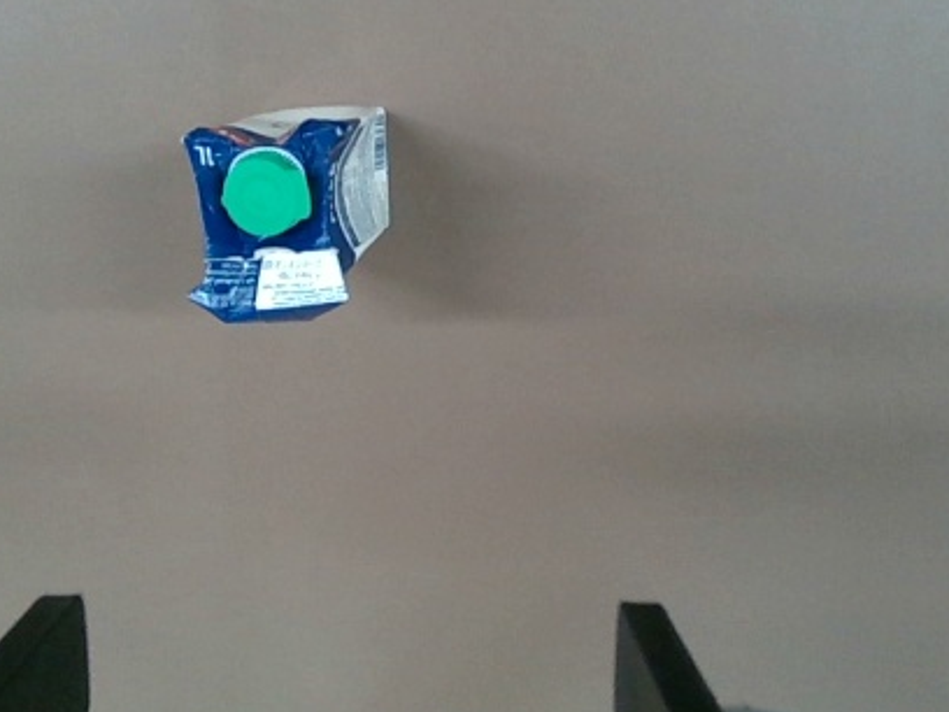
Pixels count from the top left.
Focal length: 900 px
Seen from the camera, the green cap located at (266, 189) lies at a depth of 34.0 centimeters.
In reality, the green cap located at (266, 189) is 3.4 centimeters wide.
